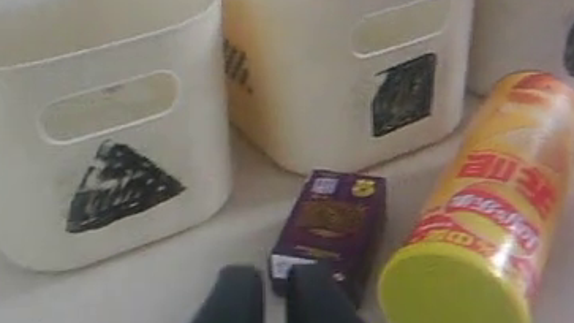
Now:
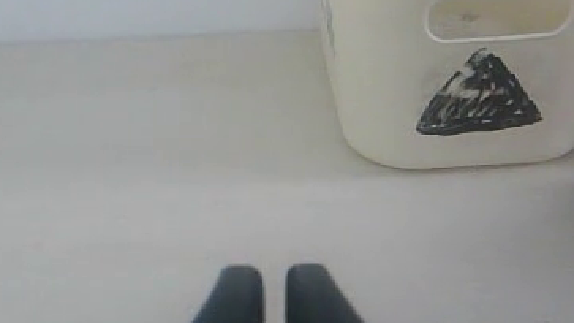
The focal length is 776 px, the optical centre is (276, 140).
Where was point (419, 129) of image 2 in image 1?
[70, 229]
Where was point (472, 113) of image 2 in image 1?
[117, 201]
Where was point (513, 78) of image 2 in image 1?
[145, 159]
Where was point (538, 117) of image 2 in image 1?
[181, 187]
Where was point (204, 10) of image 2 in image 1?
out of view
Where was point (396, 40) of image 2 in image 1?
[18, 153]
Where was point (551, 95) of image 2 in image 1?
[186, 165]
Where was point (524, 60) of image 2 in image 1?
[150, 141]
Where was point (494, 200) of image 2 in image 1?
[160, 278]
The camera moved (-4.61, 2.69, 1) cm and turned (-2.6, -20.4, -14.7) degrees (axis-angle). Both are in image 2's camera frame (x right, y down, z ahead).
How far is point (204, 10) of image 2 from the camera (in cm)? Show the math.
In image 1: out of view, so can't triangulate
Estimated depth: about 67.5 cm
